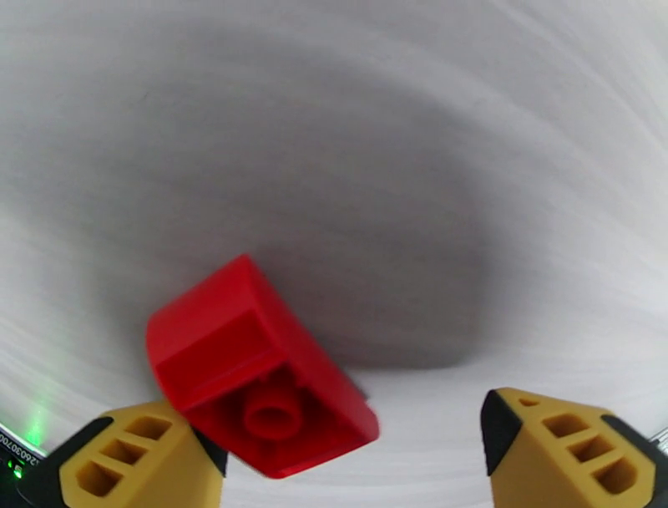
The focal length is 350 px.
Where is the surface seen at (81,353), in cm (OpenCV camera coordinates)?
(-7.6, 3.0, 7.5)

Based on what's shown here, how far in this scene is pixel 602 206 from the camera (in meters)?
0.092

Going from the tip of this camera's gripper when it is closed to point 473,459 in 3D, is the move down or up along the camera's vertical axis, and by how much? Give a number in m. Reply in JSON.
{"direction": "down", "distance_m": 0.043}

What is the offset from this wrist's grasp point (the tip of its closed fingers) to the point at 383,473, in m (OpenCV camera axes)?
(0.012, 0.037, 0.022)

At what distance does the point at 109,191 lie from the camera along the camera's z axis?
0.212ft

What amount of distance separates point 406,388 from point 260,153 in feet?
0.250

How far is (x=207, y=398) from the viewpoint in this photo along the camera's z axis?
58 mm

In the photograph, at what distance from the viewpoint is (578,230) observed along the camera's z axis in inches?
3.63

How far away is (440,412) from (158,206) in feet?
0.340

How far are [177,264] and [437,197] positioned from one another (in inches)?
2.44

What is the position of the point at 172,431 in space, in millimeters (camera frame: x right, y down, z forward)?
(-39, 41, 63)

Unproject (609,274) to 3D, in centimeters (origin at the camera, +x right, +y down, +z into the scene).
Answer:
(10.0, 1.0, 10.3)

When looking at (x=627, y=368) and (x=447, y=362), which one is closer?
(x=447, y=362)

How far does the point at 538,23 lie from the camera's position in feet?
0.225

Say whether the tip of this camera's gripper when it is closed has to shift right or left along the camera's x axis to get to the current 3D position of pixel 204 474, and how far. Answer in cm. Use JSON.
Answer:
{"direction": "left", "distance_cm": 3.9}

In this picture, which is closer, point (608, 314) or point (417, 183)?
point (417, 183)

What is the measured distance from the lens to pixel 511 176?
82 mm

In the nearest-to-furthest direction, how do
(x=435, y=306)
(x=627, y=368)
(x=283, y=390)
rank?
(x=283, y=390), (x=435, y=306), (x=627, y=368)

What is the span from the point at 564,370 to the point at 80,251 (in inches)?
6.70

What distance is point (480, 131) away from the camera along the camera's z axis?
7.6cm

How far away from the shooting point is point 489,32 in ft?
0.223

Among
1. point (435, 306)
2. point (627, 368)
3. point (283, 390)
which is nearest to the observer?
point (283, 390)

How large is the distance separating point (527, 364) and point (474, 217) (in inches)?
2.49

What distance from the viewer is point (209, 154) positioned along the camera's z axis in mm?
67

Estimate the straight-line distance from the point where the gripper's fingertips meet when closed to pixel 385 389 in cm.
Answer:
1.3

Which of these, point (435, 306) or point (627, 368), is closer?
point (435, 306)

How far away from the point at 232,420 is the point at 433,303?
5.7cm
